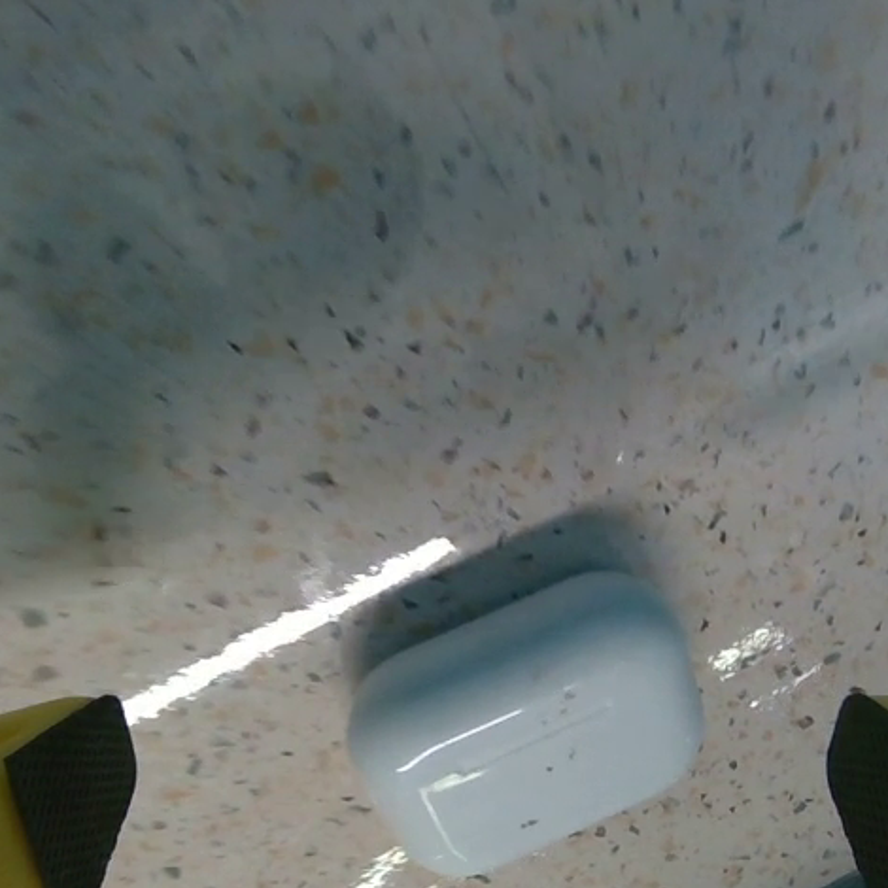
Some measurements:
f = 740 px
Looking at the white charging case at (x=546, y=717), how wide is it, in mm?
Approximately 57 mm
